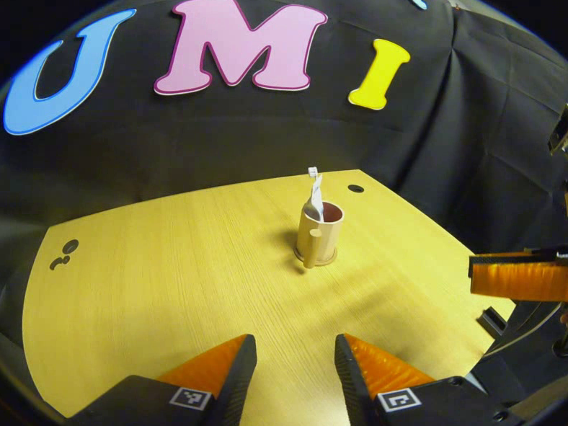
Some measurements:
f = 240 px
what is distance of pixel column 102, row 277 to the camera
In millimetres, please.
327mm.
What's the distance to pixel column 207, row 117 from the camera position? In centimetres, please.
It's roughly 45.4cm from the lens.
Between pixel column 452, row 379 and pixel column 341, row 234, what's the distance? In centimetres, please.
About 47.5cm, straight-line.
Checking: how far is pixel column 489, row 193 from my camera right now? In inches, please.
Roughly 23.6in from the viewpoint.
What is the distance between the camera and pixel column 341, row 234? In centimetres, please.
The depth is 52.2cm.
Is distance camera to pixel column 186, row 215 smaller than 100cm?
yes
